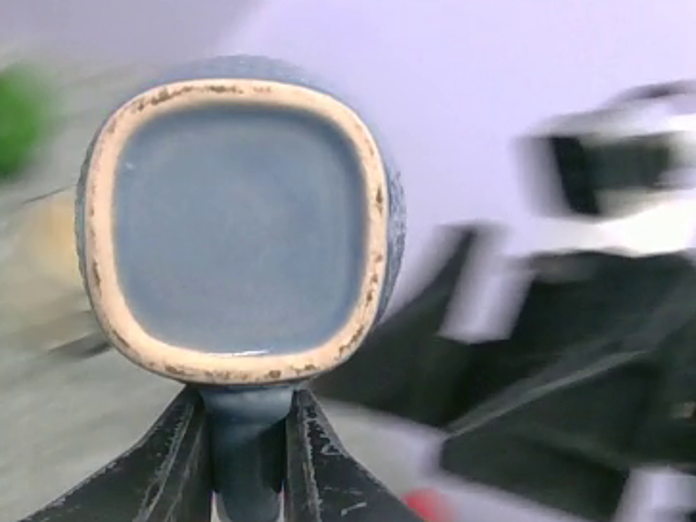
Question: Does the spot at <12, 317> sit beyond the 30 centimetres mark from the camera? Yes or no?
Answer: yes

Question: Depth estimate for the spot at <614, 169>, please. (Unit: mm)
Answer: approx. 323 millimetres

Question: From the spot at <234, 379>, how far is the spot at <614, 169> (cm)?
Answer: approx. 25.4 centimetres

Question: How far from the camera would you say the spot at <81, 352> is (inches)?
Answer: approx. 23.7 inches

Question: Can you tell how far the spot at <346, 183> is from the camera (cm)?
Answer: approx. 10.6 centimetres

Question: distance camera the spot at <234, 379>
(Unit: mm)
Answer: approx. 109 millimetres

